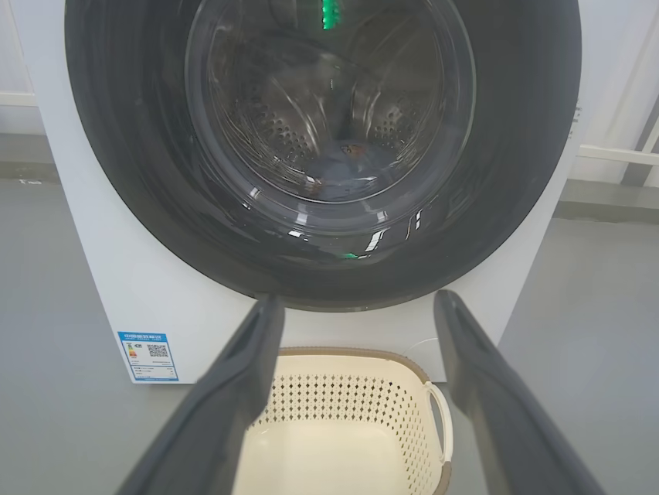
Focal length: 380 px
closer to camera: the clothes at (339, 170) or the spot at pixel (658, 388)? clothes at (339, 170)
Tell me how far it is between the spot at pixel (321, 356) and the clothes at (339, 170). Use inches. 10.1
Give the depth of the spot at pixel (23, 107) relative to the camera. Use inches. 44.0
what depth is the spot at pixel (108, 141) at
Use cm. 36.8
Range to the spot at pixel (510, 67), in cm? 32.7
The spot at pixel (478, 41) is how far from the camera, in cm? 32.6
